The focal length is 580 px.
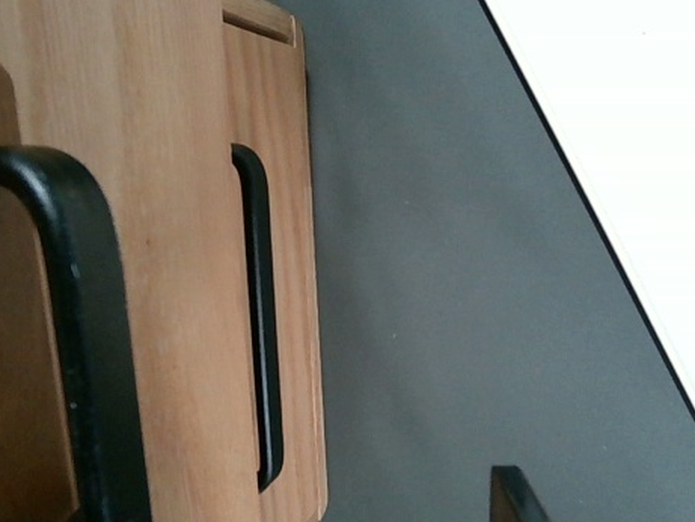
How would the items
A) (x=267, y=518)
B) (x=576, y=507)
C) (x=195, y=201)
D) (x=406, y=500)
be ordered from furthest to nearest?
(x=406, y=500) > (x=576, y=507) > (x=267, y=518) > (x=195, y=201)

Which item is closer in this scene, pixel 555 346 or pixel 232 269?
pixel 232 269

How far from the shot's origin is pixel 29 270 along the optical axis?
0.473 feet

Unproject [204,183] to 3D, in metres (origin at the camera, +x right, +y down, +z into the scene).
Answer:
(-0.050, -0.027, 0.203)

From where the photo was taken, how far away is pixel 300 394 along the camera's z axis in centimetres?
37.7

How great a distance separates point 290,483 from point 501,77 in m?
0.279

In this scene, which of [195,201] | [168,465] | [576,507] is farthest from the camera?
[576,507]

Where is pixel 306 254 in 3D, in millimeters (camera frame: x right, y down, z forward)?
(-27, -4, 384)

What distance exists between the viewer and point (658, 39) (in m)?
0.303

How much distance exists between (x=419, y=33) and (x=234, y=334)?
0.227 m

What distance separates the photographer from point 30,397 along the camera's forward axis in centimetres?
14.0

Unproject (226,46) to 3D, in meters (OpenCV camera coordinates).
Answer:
(-0.061, -0.109, 0.296)

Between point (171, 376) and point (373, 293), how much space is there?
22.2 centimetres

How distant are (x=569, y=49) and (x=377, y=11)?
0.376ft

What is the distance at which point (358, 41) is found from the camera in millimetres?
363

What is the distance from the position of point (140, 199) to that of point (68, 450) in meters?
0.073

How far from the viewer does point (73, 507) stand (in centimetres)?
14.8

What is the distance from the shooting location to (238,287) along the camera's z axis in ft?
0.733

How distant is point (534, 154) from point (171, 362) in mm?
244

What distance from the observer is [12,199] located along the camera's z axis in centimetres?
14.2

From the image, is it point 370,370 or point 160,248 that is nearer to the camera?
point 160,248

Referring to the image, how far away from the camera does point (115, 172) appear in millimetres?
167

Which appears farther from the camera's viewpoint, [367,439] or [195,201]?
[367,439]
